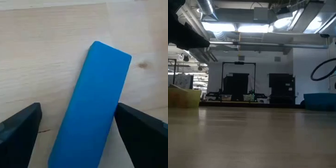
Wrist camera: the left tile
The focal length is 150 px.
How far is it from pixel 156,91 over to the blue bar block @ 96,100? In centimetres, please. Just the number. 5.3
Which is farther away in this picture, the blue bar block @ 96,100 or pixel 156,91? pixel 156,91
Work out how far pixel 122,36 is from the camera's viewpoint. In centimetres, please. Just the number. 12.3
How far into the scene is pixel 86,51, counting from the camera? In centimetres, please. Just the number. 11.5
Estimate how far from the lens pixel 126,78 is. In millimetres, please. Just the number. 119
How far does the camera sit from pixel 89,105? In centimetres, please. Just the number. 10.0
